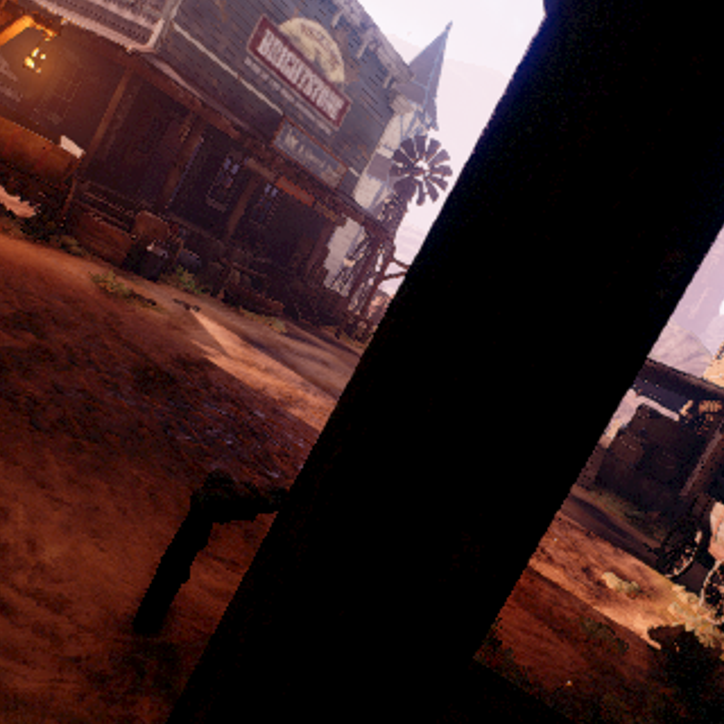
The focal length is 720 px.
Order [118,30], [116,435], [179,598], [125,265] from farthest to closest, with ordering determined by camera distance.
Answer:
[118,30] > [125,265] > [116,435] > [179,598]

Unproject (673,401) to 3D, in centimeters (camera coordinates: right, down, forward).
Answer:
(1424, 182, 3144)

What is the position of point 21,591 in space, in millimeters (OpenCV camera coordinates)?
(-1651, 1143, 3750)

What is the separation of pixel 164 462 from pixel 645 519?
584 inches

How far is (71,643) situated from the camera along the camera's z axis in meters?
3.50

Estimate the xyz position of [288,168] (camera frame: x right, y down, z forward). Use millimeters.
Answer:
(-1871, -5201, 20432)

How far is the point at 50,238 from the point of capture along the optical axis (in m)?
13.1

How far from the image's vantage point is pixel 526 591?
298 inches

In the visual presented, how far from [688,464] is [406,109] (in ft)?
51.5

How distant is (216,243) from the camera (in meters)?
19.9

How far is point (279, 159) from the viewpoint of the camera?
2007 cm

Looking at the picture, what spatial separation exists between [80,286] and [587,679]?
884 centimetres

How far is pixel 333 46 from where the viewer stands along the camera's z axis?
2261cm

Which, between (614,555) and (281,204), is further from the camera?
(281,204)

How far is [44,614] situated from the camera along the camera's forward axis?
361 cm

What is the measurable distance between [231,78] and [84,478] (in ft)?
56.5

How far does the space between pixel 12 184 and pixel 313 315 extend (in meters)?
11.0

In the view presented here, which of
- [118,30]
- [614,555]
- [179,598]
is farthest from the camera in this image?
[118,30]

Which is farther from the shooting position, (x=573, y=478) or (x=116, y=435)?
(x=116, y=435)

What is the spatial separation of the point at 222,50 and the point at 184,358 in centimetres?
1245

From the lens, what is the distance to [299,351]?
1577cm

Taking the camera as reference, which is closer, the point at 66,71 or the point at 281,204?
the point at 66,71

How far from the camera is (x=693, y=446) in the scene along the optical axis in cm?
1992
